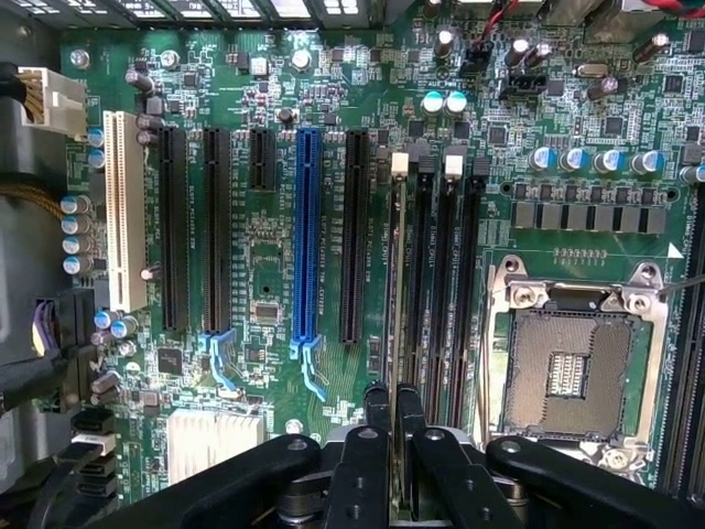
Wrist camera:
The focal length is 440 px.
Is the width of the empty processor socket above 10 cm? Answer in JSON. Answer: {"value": false}
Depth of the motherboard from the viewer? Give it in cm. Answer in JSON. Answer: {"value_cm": 19.7}
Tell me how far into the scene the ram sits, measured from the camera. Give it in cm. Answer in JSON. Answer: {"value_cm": 18.9}
